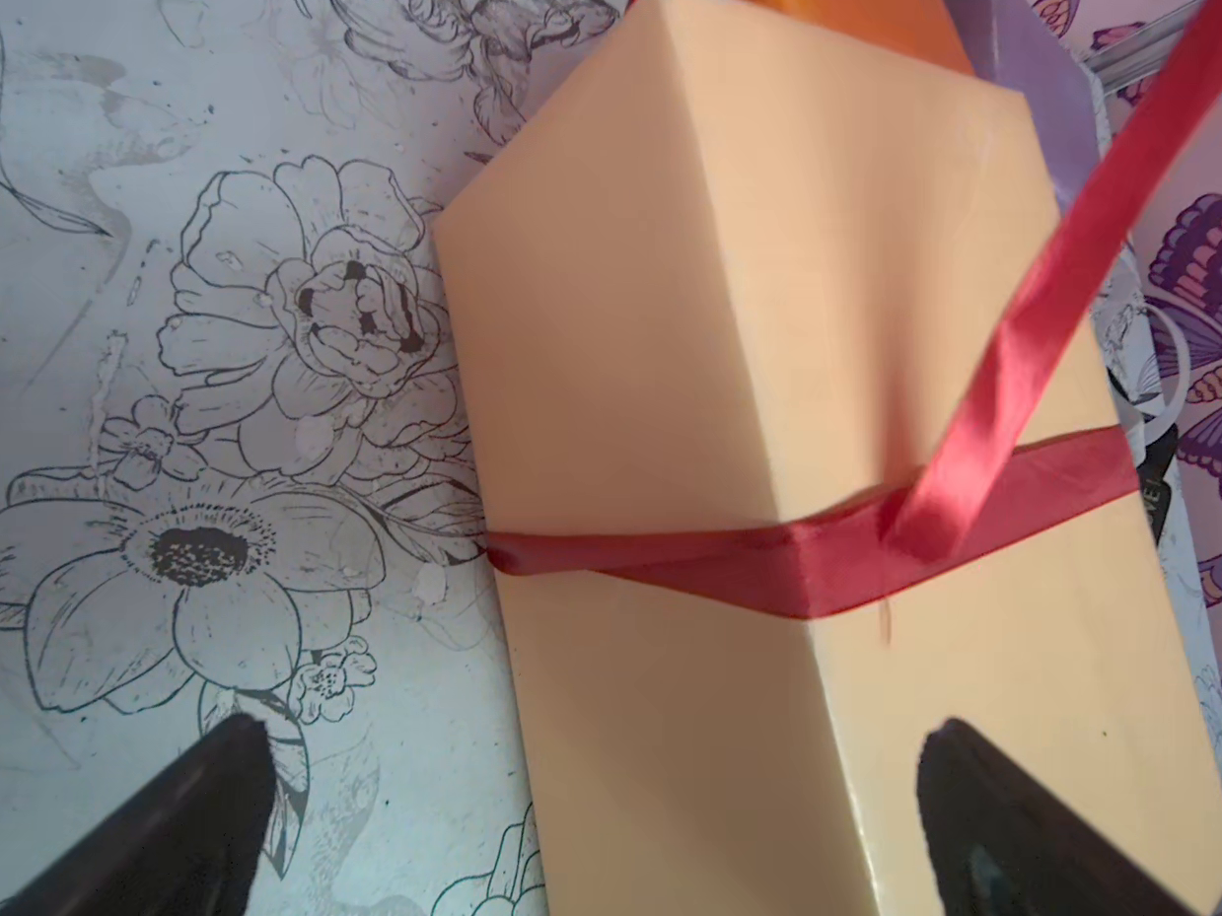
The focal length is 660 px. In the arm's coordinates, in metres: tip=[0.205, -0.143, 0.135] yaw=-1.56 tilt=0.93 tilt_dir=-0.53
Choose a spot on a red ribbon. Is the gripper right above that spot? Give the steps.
Red ribbon: at (819, 566)
Where the gripper would land: (354, 670)
Offset right in the image ≈ 0.045 m
Offset up in the image ≈ 0.025 m
Image right, in the arm's axes = (cos(yaw), sin(yaw)) = (cos(-1.56), sin(-1.56)) = (0.011, -1.000)
Image up, in the arm's axes = (-sin(yaw), cos(yaw)) = (1.000, 0.011)
Move = offset right · image right + offset up · image up = 0.045 · (0.011, -1.000) + 0.025 · (1.000, 0.011) = (0.025, -0.045) m
Target = tip + move = (0.205, -0.143) + (0.025, -0.045) = (0.230, -0.188) m
Distance to move = √(0.025² + (-0.045)²) = 0.051 m
Lined up (within 0.02 m)? 0.051 ≥ 0.02, so no
